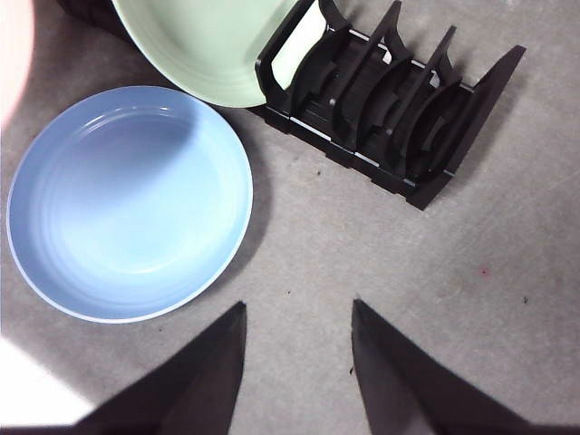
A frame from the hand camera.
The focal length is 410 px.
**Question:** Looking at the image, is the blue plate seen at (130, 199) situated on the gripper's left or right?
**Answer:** Confirmed: left.

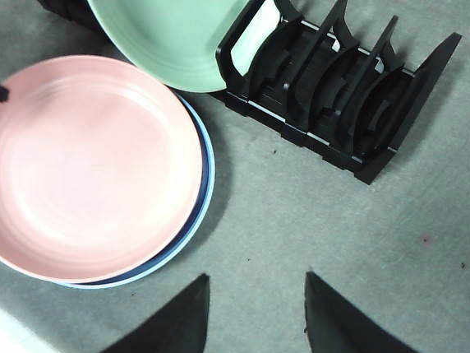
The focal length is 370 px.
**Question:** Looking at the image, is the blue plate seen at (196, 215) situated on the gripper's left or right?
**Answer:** Confirmed: left.

